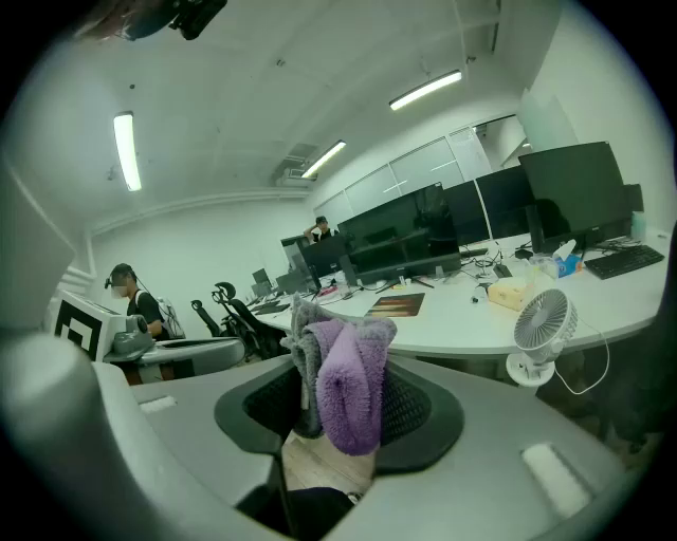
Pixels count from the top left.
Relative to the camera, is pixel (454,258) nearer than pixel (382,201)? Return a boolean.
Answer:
True
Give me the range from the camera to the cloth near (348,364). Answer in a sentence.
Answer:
The scene depth at the cloth near (348,364) is 0.07m.
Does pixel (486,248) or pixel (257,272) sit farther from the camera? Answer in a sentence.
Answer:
Between pixel (486,248) and pixel (257,272), the greater distance from the camera belongs to pixel (257,272).
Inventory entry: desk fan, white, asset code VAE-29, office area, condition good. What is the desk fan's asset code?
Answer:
The desk fan's asset code is VAE-29.
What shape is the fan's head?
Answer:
The fan's head is round.
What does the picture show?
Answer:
A gripper holds purple and grey fabric in an office with desks, monitors and two people in the background.
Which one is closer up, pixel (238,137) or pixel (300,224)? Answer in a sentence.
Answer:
Between pixel (238,137) and pixel (300,224), the one more in the foreground is pixel (238,137).
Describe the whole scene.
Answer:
This is a wide-angle view of a bright white office with long ceiling lights. A long white desk holds several dark monitors, a keyboard and a small white fan, while a gripper in the foreground holds soft purple and grey fabric. Two people are in the background, one of them wearing a backpack-like harness.
